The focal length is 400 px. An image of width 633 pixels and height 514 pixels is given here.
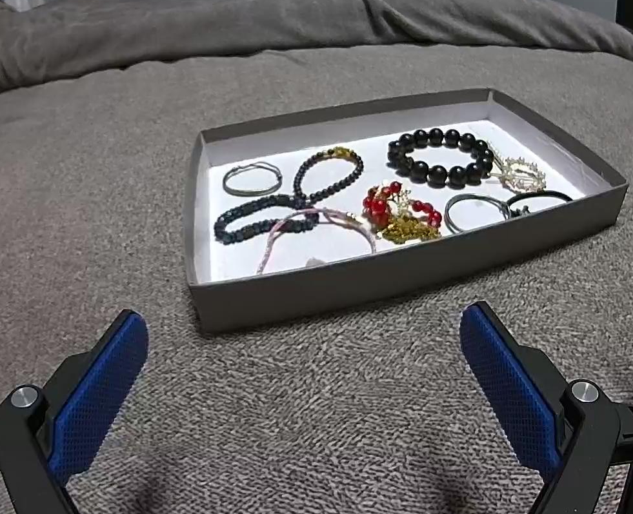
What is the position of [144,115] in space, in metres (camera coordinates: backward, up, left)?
(-0.442, 0.173, 0.216)

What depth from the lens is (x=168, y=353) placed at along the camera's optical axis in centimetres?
19.1

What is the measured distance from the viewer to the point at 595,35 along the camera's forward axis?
2.030ft

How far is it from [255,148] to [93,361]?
282 millimetres

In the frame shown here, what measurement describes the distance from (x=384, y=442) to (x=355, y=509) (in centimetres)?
3.2

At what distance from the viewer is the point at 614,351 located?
16.1 centimetres

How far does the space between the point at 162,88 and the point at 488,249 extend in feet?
1.658

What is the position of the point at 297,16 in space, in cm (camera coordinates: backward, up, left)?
(-61.1, 42.3, 3.1)

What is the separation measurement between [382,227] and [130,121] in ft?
1.160

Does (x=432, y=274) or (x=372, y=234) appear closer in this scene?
(x=432, y=274)

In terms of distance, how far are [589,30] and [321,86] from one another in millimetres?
678

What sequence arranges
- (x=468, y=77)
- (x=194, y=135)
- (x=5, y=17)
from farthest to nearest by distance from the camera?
(x=5, y=17) > (x=468, y=77) > (x=194, y=135)

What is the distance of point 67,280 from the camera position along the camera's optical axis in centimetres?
22.7

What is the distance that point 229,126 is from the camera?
32.0cm

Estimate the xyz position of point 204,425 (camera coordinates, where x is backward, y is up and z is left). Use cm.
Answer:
(-16.2, -7.7, 4.9)

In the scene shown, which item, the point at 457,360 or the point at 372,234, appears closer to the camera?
the point at 457,360

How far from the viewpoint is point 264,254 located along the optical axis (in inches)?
9.71

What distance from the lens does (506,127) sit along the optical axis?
344 millimetres

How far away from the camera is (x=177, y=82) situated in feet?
1.724

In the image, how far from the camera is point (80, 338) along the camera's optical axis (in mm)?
194

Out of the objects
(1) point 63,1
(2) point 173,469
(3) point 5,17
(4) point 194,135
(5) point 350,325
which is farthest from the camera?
(1) point 63,1

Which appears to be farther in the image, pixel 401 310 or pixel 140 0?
pixel 140 0

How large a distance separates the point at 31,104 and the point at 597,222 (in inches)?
30.83
